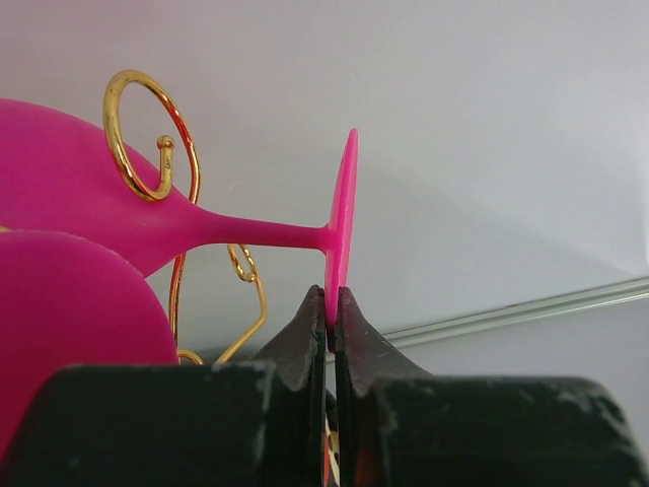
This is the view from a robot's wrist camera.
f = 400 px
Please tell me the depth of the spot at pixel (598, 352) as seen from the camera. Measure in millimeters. Looks like 701 mm.
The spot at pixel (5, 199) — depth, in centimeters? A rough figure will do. The camera is 10 cm from the spot at pixel (5, 199).
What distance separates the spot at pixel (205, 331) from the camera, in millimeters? 592 mm.
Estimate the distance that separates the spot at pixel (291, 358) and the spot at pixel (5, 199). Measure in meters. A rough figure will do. Around 0.09 m.
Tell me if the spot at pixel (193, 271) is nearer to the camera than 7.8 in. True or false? False.
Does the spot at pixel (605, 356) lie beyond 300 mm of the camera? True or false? True.
